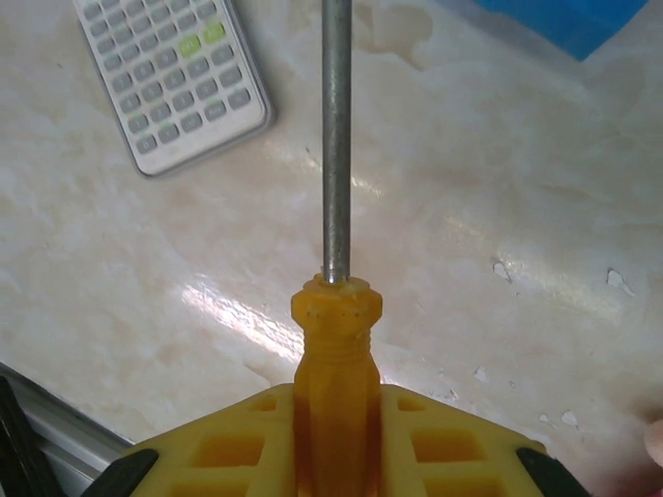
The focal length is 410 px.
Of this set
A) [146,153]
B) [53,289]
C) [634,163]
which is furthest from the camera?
[53,289]

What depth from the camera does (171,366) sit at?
9.58 inches

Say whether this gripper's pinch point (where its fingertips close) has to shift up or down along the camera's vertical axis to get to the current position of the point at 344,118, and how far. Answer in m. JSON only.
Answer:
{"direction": "up", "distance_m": 0.060}

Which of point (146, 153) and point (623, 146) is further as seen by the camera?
point (146, 153)

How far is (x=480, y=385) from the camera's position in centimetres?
21.0

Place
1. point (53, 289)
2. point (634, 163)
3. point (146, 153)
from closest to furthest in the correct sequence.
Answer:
point (634, 163), point (146, 153), point (53, 289)

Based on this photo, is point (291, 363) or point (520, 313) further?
point (291, 363)

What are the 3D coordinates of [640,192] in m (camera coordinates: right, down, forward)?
(0.142, -0.028, 0.185)

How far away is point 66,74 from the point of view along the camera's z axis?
0.766 ft

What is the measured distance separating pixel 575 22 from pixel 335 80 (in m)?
0.122

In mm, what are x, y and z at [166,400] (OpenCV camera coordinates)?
(-101, 90, 247)

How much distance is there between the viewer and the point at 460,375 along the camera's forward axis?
211 millimetres

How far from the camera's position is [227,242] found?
22.7cm

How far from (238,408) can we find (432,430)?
3.6 cm

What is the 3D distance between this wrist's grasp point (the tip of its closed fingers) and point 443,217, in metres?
0.134

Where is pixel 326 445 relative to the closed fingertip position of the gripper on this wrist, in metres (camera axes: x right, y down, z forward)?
(-0.002, 0.000, -0.019)

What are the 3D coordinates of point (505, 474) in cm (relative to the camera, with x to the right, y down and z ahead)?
(2.5, 3.2, 5.8)

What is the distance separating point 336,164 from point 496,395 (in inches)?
7.15

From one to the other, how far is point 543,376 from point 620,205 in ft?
0.295

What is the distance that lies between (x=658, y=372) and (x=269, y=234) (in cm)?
20.3

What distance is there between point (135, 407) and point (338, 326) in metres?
0.233

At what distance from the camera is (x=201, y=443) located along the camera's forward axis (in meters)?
0.067

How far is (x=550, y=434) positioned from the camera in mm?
206

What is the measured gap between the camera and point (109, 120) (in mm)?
232

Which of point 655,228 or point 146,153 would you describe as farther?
point 146,153

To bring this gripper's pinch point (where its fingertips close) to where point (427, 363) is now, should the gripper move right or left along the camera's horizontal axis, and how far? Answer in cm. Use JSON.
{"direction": "right", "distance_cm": 5.0}

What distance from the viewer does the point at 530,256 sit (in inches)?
7.77
